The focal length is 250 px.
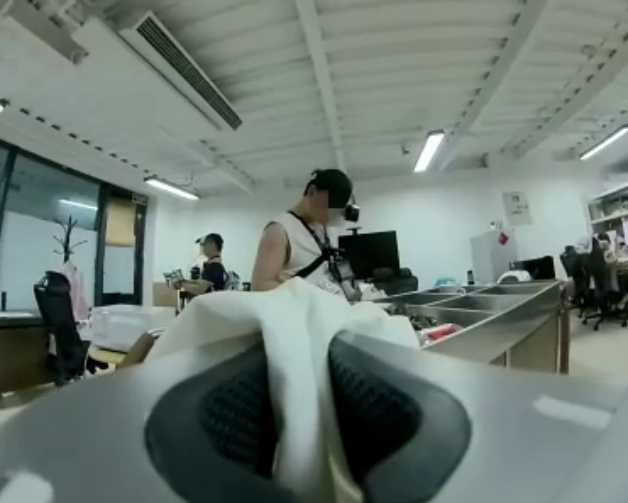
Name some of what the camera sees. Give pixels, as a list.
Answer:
- fabric (303, 341)

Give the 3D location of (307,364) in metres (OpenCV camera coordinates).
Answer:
(-0.002, 0.045, 0.099)

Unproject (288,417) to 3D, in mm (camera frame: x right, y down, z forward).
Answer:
(-9, 66, 95)

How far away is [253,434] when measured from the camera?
0.296ft

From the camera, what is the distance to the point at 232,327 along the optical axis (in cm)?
10.3

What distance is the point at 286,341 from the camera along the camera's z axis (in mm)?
100

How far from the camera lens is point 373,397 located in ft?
0.26

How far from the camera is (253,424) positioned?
0.09m

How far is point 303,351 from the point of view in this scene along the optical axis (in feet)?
0.33

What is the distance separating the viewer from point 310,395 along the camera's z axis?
0.10 metres

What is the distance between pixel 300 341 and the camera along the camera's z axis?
0.10 meters
